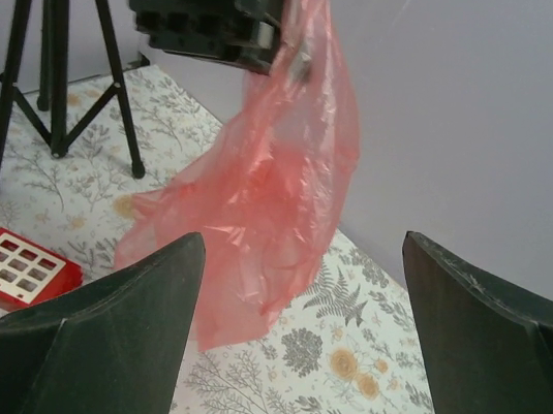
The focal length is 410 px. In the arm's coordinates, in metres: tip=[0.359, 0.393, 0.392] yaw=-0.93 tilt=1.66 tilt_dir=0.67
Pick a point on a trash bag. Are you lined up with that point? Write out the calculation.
Trash bag: pixel (263, 195)
Where the gripper would land, going straight down: below the picture
Gap right in the picture ~ -0.006 m
Gap up in the picture ~ 0.064 m
Picture right, in the arm's axes = (cos(yaw), sin(yaw)) = (cos(-0.93), sin(-0.93)) = (0.598, -0.802)
Picture up, in the arm's axes = (-sin(yaw), cos(yaw)) = (0.802, 0.598)
Move = gap right * picture right + gap up * picture up = -0.006 * (0.598, -0.802) + 0.064 * (0.802, 0.598) = (0.048, 0.043) m
Target = tip + move = (0.359, 0.393) + (0.048, 0.043) = (0.407, 0.436) m
Distance to move = sqrt(0.048**2 + 0.043**2) = 0.064 m
Lined up (within 0.02 m)? 0.064 >= 0.02, so no
